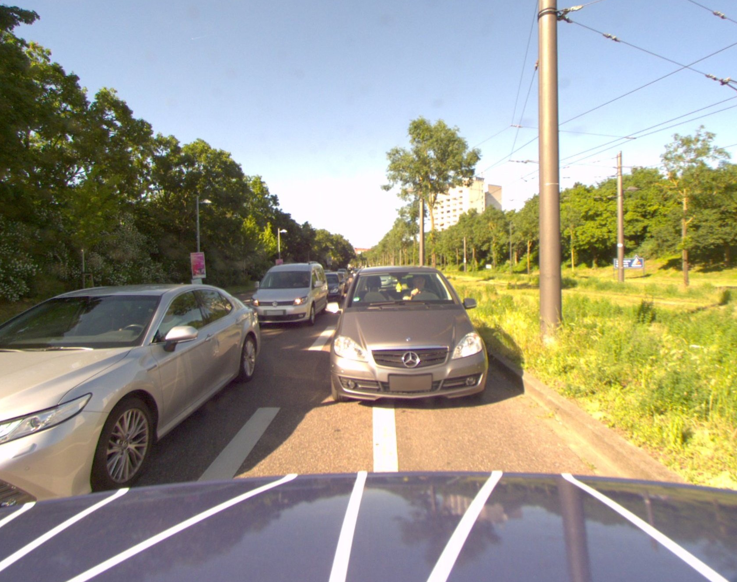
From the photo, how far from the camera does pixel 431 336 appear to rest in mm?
4450

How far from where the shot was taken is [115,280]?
19.7m

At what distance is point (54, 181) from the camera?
63.8ft

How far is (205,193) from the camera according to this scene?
111 feet

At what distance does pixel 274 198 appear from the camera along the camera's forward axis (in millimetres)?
56814

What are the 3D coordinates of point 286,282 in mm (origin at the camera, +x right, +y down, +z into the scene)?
(-2666, -292, 12784)

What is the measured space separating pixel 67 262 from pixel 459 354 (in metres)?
21.7

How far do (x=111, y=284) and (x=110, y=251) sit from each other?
3951 mm

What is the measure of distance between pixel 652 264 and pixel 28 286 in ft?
171

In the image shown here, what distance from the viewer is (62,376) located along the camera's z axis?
302cm

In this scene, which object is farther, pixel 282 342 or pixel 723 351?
pixel 282 342

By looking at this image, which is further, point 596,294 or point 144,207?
point 144,207

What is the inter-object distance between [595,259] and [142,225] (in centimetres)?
5006

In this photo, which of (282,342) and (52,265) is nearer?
(282,342)

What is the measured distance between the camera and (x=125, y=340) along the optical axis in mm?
4602

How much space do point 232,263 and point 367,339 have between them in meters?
40.1

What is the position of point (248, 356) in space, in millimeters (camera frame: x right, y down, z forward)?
(-1759, 934, 5782)

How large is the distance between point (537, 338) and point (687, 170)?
58.6 ft

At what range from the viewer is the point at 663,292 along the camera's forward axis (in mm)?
17110

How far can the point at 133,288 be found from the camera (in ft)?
71.6

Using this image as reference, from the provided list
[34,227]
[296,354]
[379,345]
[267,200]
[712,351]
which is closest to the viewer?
[379,345]

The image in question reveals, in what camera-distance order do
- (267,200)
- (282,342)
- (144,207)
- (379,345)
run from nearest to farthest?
(379,345) < (282,342) < (144,207) < (267,200)

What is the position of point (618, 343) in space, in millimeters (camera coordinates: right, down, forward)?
(3753, 785, 6109)
